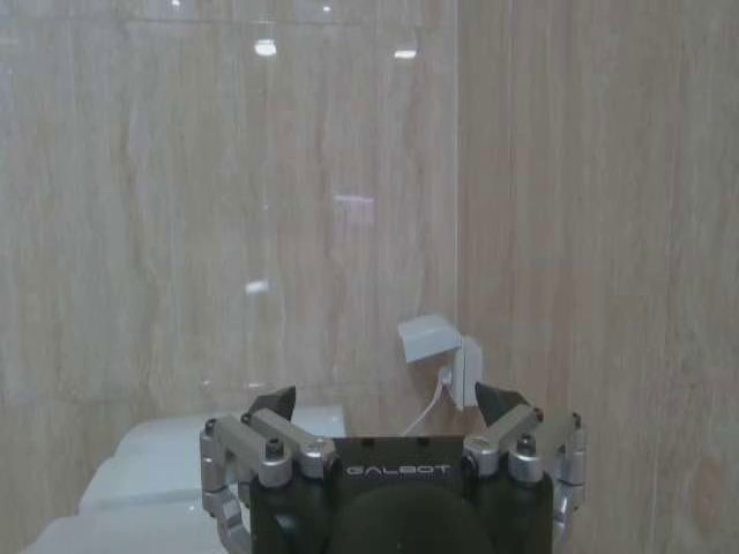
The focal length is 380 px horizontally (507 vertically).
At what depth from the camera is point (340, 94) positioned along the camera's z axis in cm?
75.2

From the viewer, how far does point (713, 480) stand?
0.854 feet

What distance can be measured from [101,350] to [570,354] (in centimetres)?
82.6

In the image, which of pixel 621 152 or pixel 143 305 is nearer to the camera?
pixel 621 152

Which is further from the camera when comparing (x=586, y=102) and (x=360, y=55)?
(x=360, y=55)

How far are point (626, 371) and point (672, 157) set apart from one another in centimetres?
14.6

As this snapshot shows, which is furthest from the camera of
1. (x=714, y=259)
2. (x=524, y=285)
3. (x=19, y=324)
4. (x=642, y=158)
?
(x=19, y=324)

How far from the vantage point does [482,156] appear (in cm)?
66.9

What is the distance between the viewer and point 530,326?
518 millimetres

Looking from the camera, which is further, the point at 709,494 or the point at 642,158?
the point at 642,158

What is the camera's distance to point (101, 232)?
72.1 cm

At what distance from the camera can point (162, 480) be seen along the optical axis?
47.7 centimetres

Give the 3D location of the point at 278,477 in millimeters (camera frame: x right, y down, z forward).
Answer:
(-30, 47, 117)

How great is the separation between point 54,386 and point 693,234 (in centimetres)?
98.3

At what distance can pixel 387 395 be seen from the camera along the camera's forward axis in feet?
2.501

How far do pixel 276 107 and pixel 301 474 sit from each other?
2.348 feet

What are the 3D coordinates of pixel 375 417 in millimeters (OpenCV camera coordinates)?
(4, 213, 761)

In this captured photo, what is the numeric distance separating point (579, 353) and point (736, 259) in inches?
7.28

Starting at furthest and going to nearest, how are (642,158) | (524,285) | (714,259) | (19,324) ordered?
(19,324) > (524,285) > (642,158) > (714,259)

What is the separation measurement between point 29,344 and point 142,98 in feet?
1.381

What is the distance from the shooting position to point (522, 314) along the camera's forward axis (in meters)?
0.539

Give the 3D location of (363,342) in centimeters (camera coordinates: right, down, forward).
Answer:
(-2.2, 9.6, 76.1)

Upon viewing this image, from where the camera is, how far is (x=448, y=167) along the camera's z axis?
76.8 centimetres
